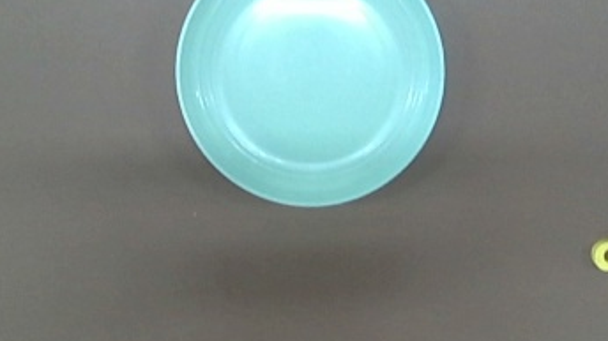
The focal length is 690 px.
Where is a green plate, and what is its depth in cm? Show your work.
Location: (311, 48)
Endpoints: (177, 71), (442, 71)
Size in the image = 442 − 177 = 265 px
True size ≈ 19.4 cm
Distance = focal length × true size ÷ size in the image = 690 × 19.4 ÷ 265 = 50.5 cm
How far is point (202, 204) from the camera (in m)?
0.545
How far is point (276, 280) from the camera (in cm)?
55.8
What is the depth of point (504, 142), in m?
0.538
